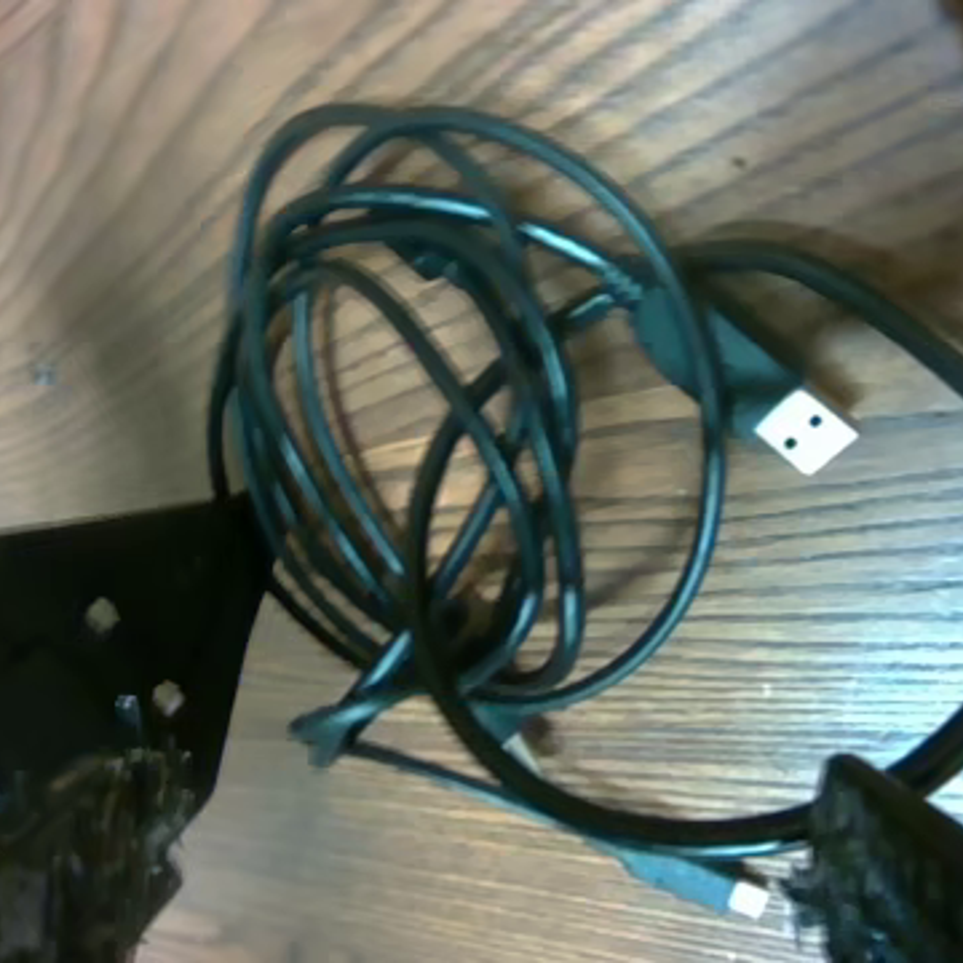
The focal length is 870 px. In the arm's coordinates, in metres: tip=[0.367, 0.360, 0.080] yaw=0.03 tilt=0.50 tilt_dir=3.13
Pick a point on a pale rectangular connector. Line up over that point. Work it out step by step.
Pale rectangular connector: at (806, 429)
Where the gripper would land: (704, 519)
Gap right in the image ~ 0.015 m
Gap up in the image ~ 0.020 m
Image right, in the arm's axes = (cos(yaw), sin(yaw)) = (cos(0.03), sin(0.03)) = (1.000, 0.030)
Image up, in the arm's axes = (-sin(yaw), cos(yaw)) = (-0.030, 1.000)
Move = gap right * image right + gap up * image up = 0.015 * (1.000, 0.030) + 0.020 * (-0.030, 1.000) = (0.014, 0.020) m
Target = tip + move = (0.367, 0.360) + (0.014, 0.020) = (0.381, 0.380) m
Length of the move = sqrt(0.014**2 + 0.020**2) = 0.024 m
Lined up before the move (within 0.02 m)? 0.024 >= 0.02, so no
